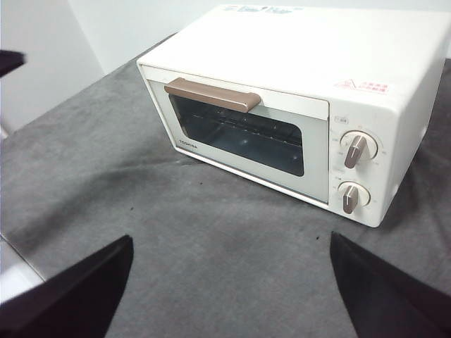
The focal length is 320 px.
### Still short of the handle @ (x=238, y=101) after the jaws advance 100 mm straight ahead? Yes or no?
Yes

